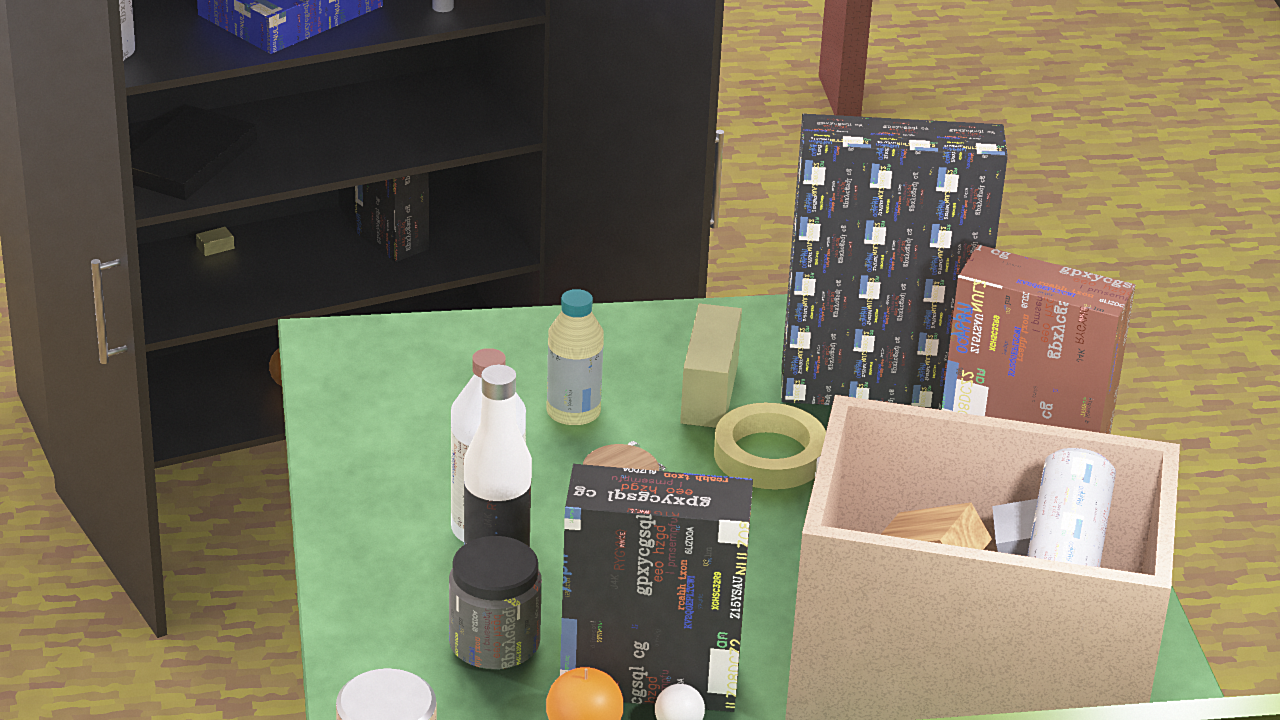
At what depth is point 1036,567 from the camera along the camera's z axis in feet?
7.441

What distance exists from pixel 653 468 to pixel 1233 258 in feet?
7.692

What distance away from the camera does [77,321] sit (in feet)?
11.947

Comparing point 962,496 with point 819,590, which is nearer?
point 819,590

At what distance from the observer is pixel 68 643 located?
12.177 feet

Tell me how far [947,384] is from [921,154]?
220 mm

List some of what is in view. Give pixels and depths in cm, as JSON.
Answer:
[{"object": "bottle", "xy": [575, 361], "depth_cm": 273.1}]

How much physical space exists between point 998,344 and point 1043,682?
1.331 ft

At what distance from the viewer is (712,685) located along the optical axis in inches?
95.35

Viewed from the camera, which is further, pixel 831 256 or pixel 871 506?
pixel 831 256

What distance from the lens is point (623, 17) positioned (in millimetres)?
3728

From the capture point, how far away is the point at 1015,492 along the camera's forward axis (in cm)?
246.0

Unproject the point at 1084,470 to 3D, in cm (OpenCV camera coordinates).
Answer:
(37.2, 9.3, 234.6)

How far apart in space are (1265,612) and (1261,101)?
1.458 metres

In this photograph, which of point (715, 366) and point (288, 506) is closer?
point (715, 366)

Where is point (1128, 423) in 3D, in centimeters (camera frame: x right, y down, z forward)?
(73.5, 9.6, 421.3)

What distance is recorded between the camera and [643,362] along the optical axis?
9.410 feet

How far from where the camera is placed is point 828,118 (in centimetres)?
268.9
